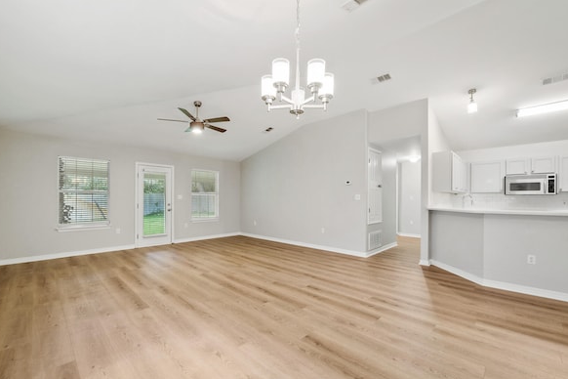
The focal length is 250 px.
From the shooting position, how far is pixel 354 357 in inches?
77.2

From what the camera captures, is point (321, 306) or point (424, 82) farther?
point (424, 82)

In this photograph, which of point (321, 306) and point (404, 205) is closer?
point (321, 306)

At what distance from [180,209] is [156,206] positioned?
60cm

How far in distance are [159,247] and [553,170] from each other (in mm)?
8803

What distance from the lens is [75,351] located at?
202cm

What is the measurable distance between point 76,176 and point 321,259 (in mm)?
5458

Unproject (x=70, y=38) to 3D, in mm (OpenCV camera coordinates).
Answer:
(-1721, -1214, 2028)

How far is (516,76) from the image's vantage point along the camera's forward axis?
3.71 m

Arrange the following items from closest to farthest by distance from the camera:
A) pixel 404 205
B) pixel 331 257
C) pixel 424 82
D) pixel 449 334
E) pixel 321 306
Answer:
1. pixel 449 334
2. pixel 321 306
3. pixel 424 82
4. pixel 331 257
5. pixel 404 205

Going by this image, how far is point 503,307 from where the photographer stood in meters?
2.86

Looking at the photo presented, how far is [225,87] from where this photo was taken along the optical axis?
3.58 metres

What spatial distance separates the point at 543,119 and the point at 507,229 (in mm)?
2886

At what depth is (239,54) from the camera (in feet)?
8.56

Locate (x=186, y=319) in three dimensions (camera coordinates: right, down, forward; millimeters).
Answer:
(-998, 1339, 2560)

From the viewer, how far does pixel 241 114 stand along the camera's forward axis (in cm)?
523

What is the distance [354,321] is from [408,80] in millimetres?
3680

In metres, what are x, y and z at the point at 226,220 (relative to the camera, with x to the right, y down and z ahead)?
(-1.82, 0.99, 8.00)

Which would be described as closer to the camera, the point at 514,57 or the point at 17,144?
the point at 514,57

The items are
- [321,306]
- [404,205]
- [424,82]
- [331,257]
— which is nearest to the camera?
[321,306]

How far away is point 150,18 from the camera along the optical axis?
6.37 feet

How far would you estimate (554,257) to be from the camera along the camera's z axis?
309 cm

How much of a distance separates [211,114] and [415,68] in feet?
12.0
